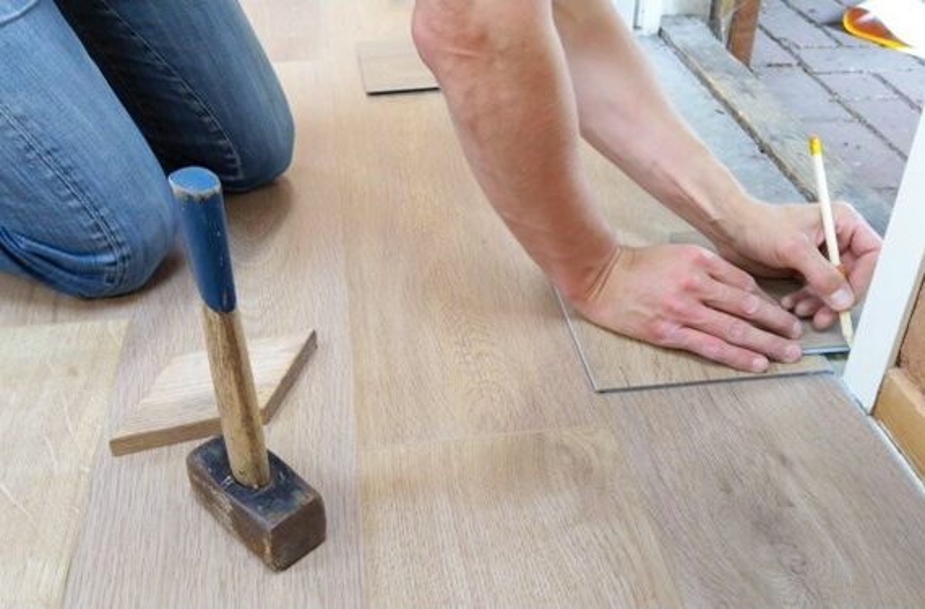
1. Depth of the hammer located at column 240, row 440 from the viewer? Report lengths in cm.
88.2 cm.
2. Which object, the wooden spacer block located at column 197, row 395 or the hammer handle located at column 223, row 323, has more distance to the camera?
The wooden spacer block.
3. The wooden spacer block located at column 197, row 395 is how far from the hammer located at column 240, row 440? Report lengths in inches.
5.8 in.
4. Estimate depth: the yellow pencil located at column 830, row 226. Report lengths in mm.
1069 mm.
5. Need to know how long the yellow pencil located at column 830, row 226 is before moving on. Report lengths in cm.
15.8 cm.
